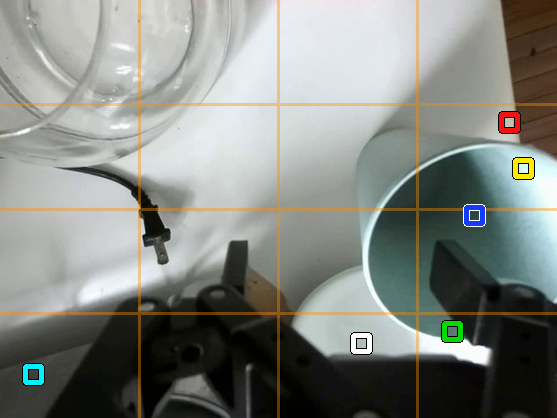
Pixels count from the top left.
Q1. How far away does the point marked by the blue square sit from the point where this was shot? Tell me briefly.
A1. It's about 240 mm away.

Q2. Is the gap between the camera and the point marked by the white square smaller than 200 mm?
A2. no

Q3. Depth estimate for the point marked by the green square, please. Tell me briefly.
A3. About 193 mm.

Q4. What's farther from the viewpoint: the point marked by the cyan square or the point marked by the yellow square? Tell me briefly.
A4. The point marked by the cyan square is more distant.

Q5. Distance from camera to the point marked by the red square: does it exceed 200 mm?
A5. yes

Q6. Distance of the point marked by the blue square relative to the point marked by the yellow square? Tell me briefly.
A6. My estimate is 53 mm.

